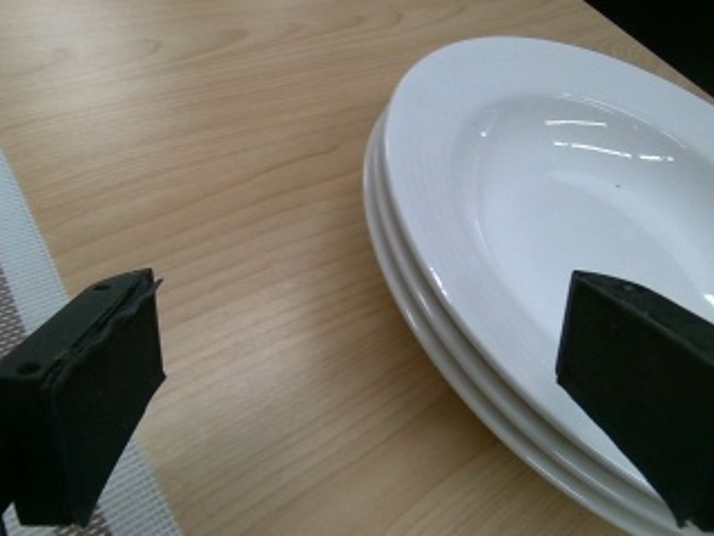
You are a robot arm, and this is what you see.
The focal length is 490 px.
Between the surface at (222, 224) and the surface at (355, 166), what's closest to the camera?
The surface at (222, 224).
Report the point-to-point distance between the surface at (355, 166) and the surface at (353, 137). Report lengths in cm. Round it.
About 2 cm.
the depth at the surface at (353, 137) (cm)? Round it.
About 24 cm.
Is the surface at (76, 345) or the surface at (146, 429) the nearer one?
The surface at (76, 345).
